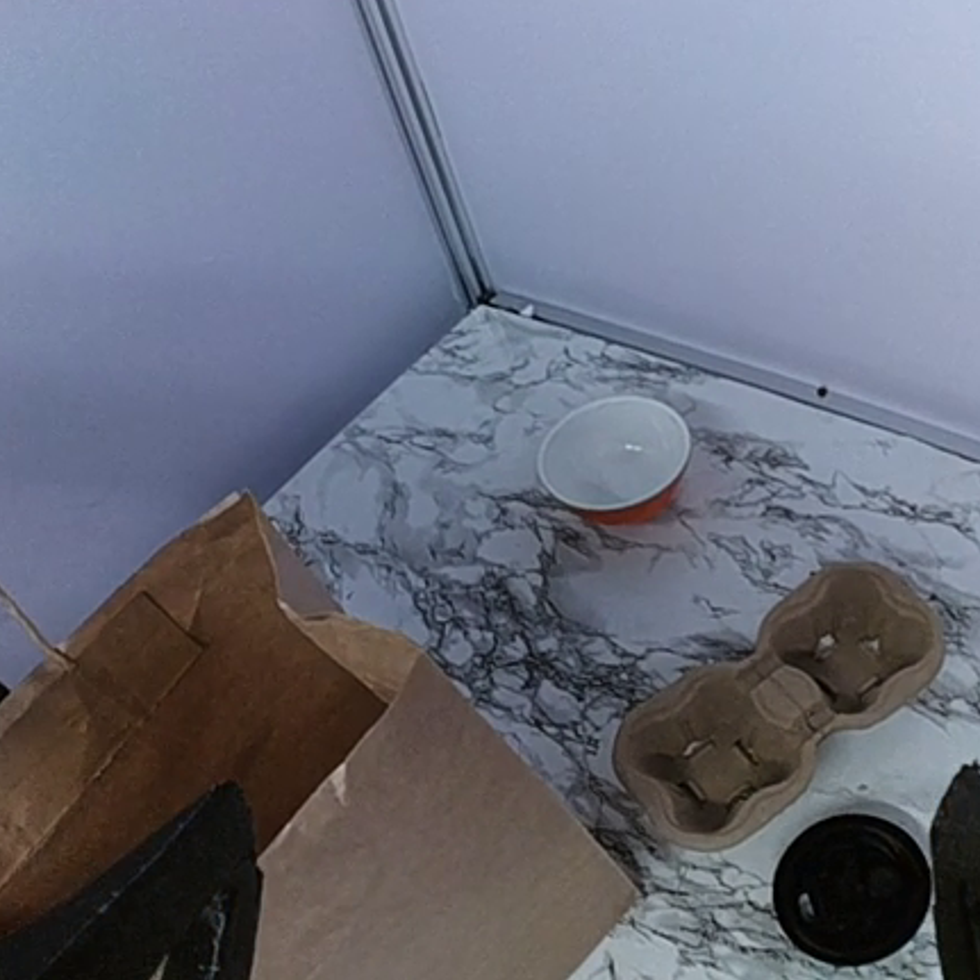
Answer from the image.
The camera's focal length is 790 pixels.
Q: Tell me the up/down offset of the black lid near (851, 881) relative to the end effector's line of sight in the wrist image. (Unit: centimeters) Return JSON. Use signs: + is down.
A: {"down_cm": 30.7}
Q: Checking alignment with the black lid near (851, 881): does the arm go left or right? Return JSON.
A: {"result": "right"}
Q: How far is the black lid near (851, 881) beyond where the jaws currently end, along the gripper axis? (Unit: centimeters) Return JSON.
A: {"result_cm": 17.3}
